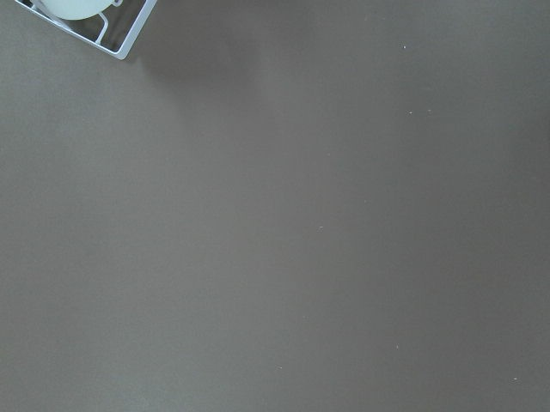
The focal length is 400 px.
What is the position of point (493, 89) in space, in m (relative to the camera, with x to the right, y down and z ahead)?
(0.211, -0.115, 0.386)

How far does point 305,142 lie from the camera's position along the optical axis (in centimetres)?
39.4

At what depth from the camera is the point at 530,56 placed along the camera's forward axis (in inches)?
15.16

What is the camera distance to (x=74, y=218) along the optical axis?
0.403m

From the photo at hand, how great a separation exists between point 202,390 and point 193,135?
0.251 meters

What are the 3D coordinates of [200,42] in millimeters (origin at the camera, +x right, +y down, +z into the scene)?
(-76, -169, 406)

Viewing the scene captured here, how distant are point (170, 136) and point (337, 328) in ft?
0.821

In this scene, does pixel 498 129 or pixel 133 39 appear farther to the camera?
pixel 133 39

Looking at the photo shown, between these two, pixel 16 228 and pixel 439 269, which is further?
pixel 16 228

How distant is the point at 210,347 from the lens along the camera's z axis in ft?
1.272

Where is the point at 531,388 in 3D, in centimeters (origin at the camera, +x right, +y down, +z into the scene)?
(23.7, 16.7, 36.8)

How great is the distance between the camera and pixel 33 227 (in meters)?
0.404

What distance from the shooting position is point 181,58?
40.6 cm

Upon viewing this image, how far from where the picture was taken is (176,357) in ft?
1.277

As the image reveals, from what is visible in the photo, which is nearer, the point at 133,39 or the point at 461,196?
the point at 461,196

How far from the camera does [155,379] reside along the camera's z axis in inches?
15.32

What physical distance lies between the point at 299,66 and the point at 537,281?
0.307 meters

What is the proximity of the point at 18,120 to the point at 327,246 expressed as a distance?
13.48 inches

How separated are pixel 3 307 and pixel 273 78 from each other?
0.357m

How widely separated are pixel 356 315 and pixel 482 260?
0.130 metres

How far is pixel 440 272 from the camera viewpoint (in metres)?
0.379
